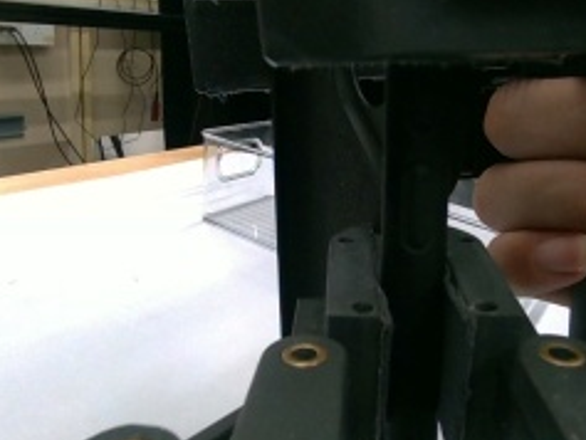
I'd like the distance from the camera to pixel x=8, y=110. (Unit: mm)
Roughly 1494 mm from the viewpoint.
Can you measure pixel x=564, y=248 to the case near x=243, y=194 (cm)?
About 30.7 cm.
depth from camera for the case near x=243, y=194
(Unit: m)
Close to 0.418 m.
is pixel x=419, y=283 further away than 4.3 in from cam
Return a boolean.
False
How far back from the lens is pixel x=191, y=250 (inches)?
15.7 in from the camera.
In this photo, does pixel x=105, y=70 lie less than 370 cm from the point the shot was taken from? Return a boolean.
True
